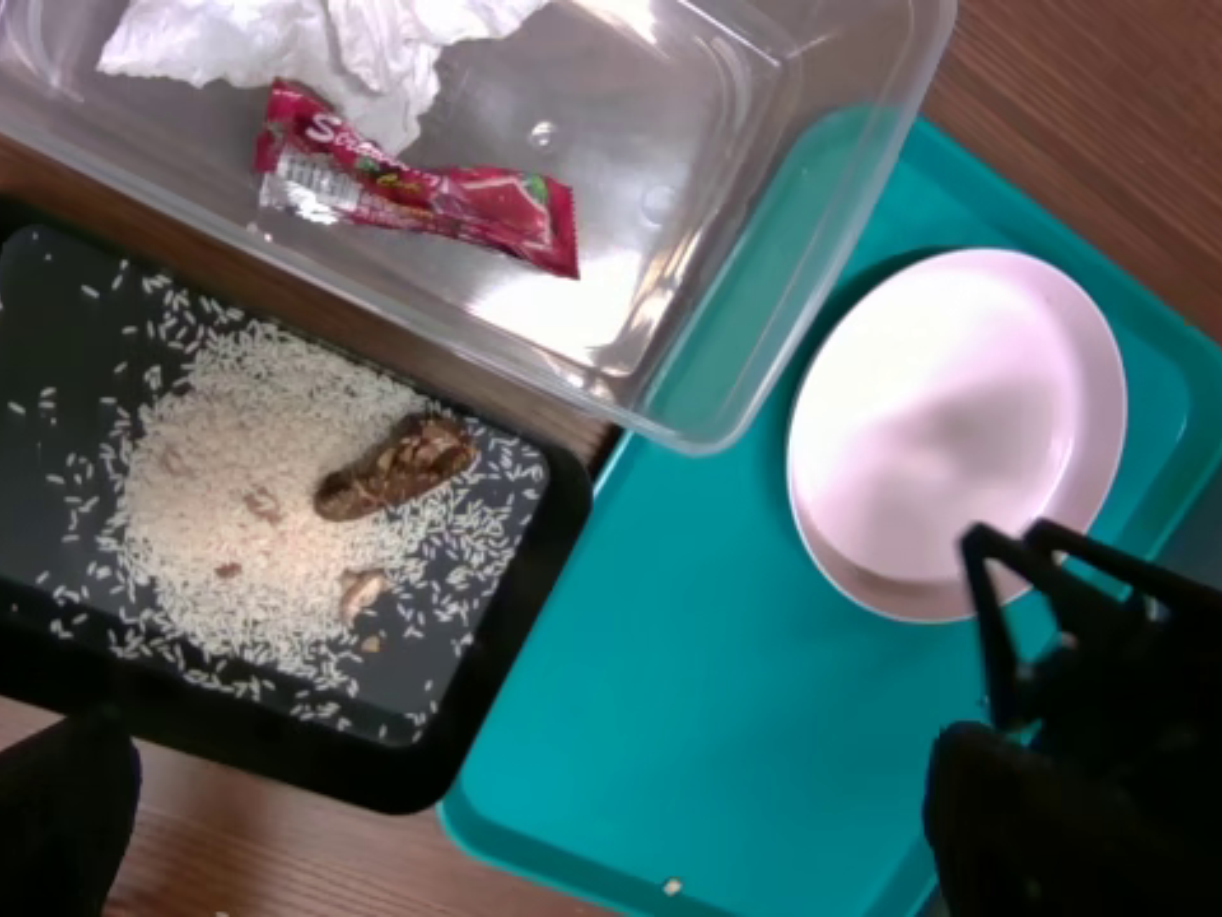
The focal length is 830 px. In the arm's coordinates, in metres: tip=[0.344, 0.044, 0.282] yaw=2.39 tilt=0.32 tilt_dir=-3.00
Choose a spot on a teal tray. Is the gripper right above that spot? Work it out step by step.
Teal tray: pixel (721, 714)
Where the gripper would land: (401, 404)
Error right in the image ~ 0.163 m
Error up in the image ~ -0.168 m
Image right, in the arm's axes = (cos(yaw), sin(yaw)) = (cos(2.39), sin(2.39)) = (-0.731, 0.683)
Image up, in the arm's axes = (-sin(yaw), cos(yaw)) = (-0.683, -0.731)
Move = error right * image right + error up * image up = 0.163 * (-0.731, 0.683) + (-0.168) * (-0.683, -0.731) = (-0.004, 0.234) m
Target = tip + move = (0.344, 0.044) + (-0.004, 0.234) = (0.340, 0.278) m
Distance to move = sqrt((-0.004)**2 + 0.234**2) = 0.234 m
Lined up (within 0.02 m)? 0.234 >= 0.02, so no
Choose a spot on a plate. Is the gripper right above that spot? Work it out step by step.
Plate: pixel (958, 411)
Where the gripper would land: (401, 404)
Error right in the image ~ 0.276 m
Error up in the image ~ -0.007 m
Image right, in the arm's axes = (cos(yaw), sin(yaw)) = (cos(2.39), sin(2.39)) = (-0.731, 0.683)
Image up, in the arm's axes = (-sin(yaw), cos(yaw)) = (-0.683, -0.731)
Move = error right * image right + error up * image up = 0.276 * (-0.731, 0.683) + (-0.007) * (-0.683, -0.731) = (-0.197, 0.194) m
Target = tip + move = (0.344, 0.044) + (-0.197, 0.194) = (0.147, 0.238) m
Distance to move = sqrt((-0.197)**2 + 0.194**2) = 0.276 m
Lined up (within 0.02 m)? 0.276 >= 0.02, so no
